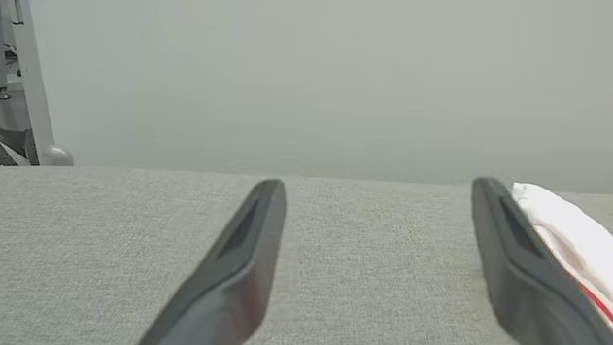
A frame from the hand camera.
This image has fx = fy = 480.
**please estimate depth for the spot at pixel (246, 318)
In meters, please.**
In this image, the depth of the spot at pixel (246, 318) is roughly 0.082 m.

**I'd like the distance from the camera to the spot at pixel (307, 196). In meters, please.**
The camera sees the spot at pixel (307, 196) at a depth of 0.440 m.

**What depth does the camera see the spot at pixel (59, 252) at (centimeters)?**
In this image, the depth of the spot at pixel (59, 252) is roughly 34.8 cm.

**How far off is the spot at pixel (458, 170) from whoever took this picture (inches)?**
The estimated depth of the spot at pixel (458, 170) from the camera is 28.0 in.

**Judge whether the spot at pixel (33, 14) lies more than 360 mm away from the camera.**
Yes.

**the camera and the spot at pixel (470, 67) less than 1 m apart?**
Yes.

